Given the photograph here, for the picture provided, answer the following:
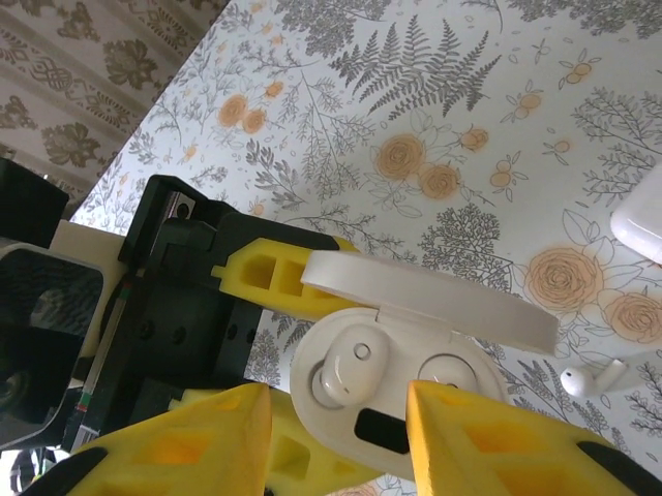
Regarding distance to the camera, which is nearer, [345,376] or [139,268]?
[345,376]

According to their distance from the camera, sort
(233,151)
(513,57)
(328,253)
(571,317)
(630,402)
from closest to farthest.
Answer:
(328,253)
(630,402)
(571,317)
(513,57)
(233,151)

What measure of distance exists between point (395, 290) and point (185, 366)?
0.099 m

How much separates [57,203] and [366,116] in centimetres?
28.8

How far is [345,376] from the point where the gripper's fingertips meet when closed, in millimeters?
11

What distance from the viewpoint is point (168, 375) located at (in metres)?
0.137

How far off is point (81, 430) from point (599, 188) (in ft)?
0.935

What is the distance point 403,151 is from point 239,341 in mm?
213

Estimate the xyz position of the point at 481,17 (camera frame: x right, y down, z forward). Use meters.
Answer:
(0.119, -0.186, 0.323)

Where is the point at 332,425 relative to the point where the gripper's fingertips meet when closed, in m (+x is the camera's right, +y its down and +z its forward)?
(-0.002, 0.011, 0.012)

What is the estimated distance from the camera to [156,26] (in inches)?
21.59

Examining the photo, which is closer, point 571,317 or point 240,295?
point 240,295

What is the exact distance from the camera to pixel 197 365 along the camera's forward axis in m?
0.150

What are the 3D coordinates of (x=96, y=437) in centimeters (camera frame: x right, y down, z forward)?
(-7.2, 5.7, 12.0)

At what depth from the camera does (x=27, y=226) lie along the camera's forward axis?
9.0 cm

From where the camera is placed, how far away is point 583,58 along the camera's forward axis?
27.3cm

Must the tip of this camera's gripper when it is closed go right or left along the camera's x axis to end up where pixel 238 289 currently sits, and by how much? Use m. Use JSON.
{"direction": "left", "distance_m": 0.030}

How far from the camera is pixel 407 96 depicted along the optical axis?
335 mm

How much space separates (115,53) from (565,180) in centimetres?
56.5

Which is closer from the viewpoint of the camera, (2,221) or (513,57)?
(2,221)

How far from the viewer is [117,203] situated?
0.495 meters

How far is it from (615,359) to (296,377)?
0.196m

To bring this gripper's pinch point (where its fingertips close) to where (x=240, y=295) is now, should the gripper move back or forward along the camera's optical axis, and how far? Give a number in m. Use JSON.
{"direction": "forward", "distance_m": 0.030}

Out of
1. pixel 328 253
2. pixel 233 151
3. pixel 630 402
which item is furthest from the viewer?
pixel 233 151

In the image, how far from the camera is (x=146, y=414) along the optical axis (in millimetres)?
121

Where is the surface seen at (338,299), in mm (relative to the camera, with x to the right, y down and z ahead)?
(1, 16, 123)

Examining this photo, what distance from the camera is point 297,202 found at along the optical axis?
35.7 centimetres
